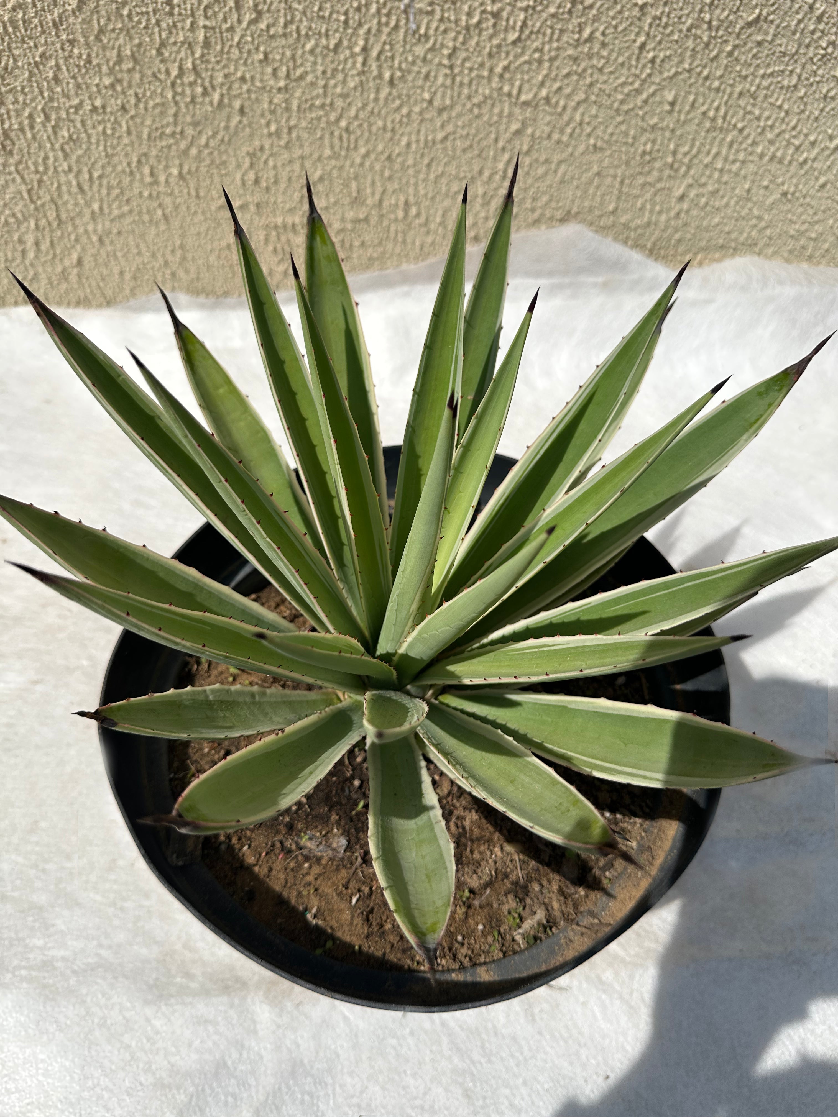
the black plastic pot located at (323, 970) z-depth (cm): 47
the black plastic pot located at (323, 970)_width (cm): 29
